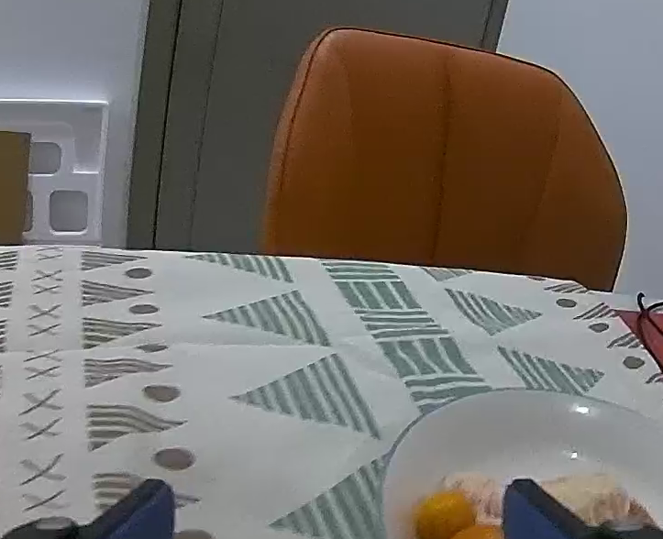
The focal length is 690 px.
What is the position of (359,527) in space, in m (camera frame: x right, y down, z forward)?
(0.012, 0.112, 0.283)

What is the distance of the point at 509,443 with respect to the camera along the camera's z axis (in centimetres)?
32.2

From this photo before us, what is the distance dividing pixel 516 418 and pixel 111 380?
20.7cm

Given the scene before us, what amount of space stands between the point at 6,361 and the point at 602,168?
716 millimetres

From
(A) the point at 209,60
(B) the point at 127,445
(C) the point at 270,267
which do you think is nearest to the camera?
(B) the point at 127,445

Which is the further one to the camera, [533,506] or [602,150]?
[602,150]

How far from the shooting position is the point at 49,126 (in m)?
1.513

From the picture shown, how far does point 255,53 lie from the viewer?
5.201ft

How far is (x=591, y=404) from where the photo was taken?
13.32 inches

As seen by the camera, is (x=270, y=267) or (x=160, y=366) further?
(x=270, y=267)

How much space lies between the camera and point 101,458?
0.932 feet

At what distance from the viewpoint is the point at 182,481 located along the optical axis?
28.5cm

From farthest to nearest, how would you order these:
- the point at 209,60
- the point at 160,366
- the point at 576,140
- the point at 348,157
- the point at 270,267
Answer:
the point at 209,60 → the point at 576,140 → the point at 348,157 → the point at 270,267 → the point at 160,366

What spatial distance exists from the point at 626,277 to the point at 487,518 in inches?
42.66

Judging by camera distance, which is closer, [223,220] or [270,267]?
[270,267]

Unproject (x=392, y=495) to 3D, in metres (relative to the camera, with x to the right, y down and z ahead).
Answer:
(0.024, 0.089, 0.260)

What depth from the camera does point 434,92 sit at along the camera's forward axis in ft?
2.541

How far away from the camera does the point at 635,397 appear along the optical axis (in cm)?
41.9

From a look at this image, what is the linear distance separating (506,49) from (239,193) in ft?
2.573

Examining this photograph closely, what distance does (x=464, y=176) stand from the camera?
0.804 m

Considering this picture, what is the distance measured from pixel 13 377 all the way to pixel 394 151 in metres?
0.514

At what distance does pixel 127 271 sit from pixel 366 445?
8.46 inches

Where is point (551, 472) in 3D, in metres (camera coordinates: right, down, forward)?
(0.112, 0.101, 0.322)
